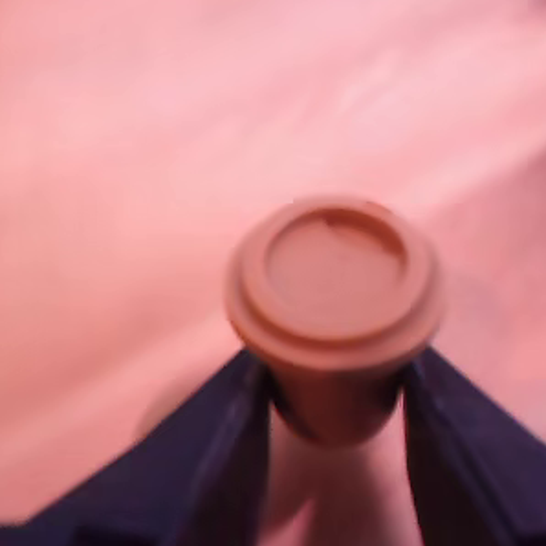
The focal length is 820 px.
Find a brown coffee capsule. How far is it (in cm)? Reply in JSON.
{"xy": [336, 301], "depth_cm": 11.2}
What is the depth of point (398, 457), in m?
0.139
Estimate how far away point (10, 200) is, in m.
0.176
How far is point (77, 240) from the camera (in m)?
0.169
